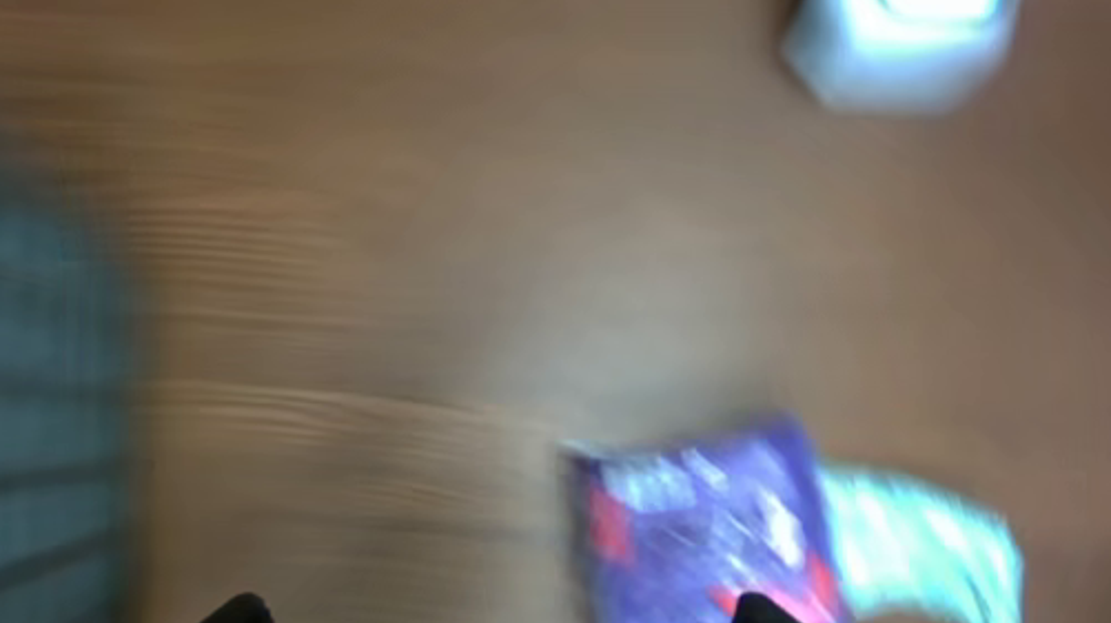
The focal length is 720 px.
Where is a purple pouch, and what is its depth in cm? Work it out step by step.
Position in the image: (708, 528)
Opposite edges: (594, 580), (828, 532)
Span in pixels = √((828 − 594)² + (580 − 532)²) = 239 px
Physical span ≈ 12.1 cm
Depth = focal length × physical span ÷ span in pixels = 720 × 12.1 ÷ 239 = 36.5 cm
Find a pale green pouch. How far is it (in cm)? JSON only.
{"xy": [923, 546], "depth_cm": 40.1}
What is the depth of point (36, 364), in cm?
40.9
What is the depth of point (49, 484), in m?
0.401
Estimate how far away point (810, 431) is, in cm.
42.8
